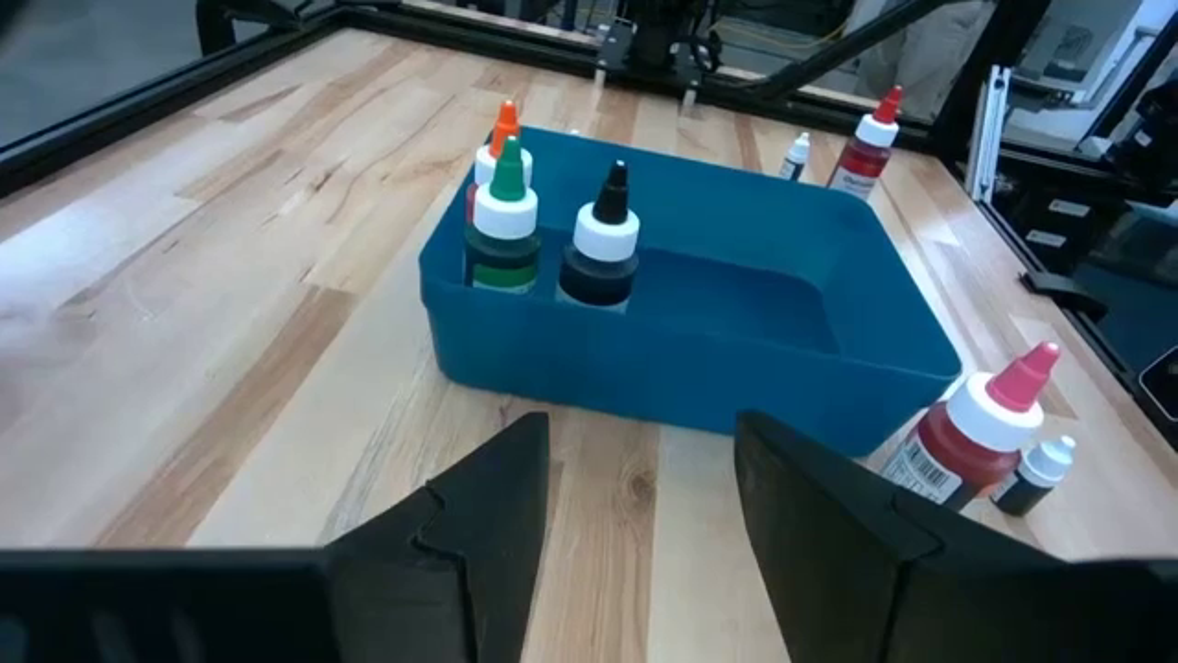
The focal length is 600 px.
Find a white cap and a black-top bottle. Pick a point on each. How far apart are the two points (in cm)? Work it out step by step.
White cap: at (1044, 466), depth ≈ 28.0 cm
Black-top bottle: at (599, 266), depth ≈ 25.5 cm
Gap across the image ≈ 23.1 cm
Depth gap = 28.0 - 25.5 = 2.5 cm
Distance = sqrt(gap across the image^2 + depth gap^2) = sqrt(23.1^2 + 2.5^2) = 23.2 cm
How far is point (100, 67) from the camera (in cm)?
237.1
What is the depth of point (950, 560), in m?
0.056
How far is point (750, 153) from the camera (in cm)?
61.1
